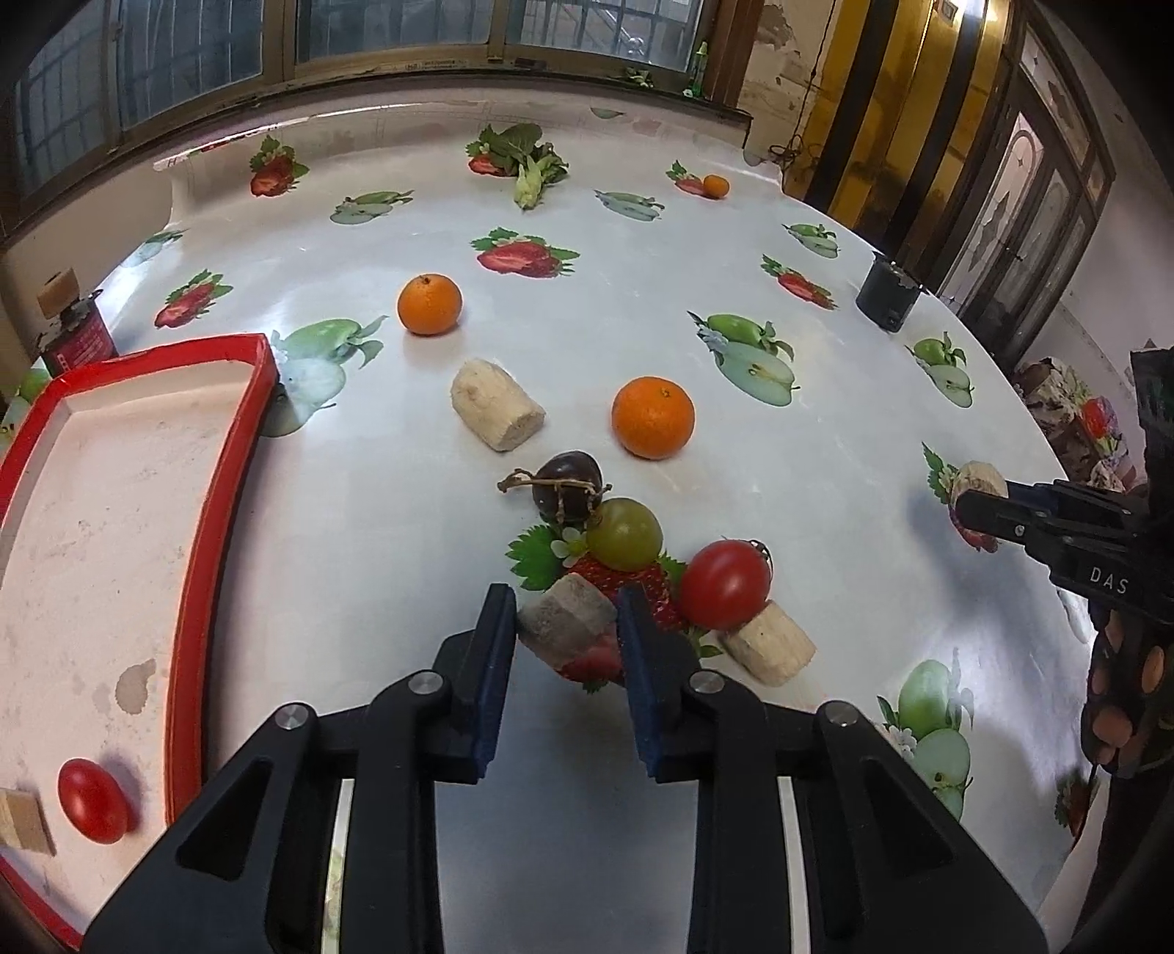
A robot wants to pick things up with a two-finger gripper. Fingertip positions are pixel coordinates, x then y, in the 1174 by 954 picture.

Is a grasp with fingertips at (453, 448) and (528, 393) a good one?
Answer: Yes

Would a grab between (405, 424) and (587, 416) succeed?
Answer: Yes

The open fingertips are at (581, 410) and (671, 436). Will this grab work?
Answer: No

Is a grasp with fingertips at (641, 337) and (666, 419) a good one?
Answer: No

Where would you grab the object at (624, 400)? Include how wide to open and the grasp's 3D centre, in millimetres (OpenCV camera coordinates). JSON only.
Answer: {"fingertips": [[561, 426], [727, 442]], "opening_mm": 80, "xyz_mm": [38, -21, 200]}

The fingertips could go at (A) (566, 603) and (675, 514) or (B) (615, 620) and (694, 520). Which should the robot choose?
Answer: A

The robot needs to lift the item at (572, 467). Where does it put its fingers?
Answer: [[544, 553], [623, 477]]

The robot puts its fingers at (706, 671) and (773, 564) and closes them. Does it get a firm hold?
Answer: Yes

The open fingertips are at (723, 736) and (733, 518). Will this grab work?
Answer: Yes

